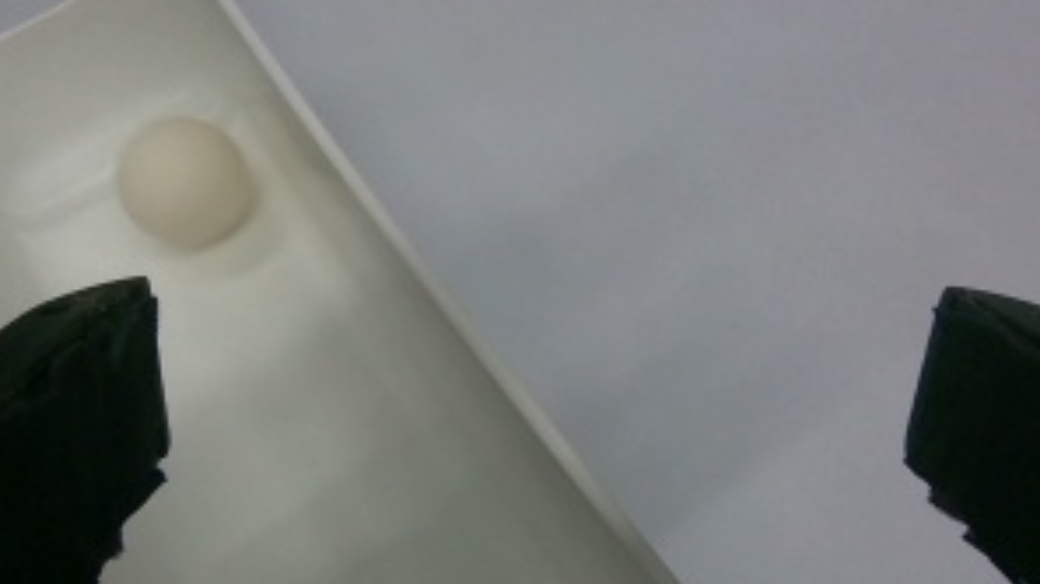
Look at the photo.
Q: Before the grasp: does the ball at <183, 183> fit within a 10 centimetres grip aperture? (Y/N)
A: Y
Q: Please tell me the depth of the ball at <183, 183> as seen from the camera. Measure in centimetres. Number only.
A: 23.6
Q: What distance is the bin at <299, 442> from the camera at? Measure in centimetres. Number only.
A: 22.6
